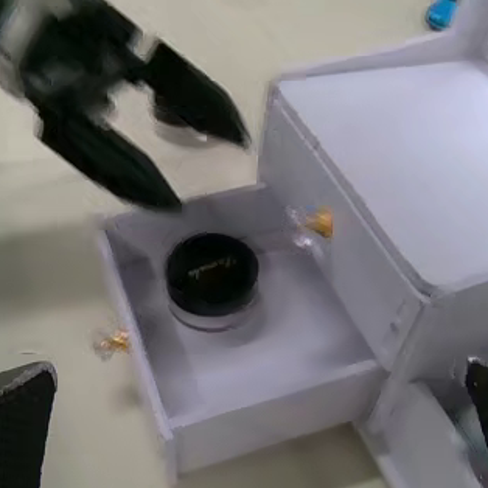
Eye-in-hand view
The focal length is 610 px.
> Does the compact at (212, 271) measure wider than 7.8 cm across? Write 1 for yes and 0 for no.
0
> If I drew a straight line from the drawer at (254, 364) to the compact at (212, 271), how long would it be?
Roughly 5.8 cm in a straight line.
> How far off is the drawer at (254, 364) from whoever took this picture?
34.5 cm.
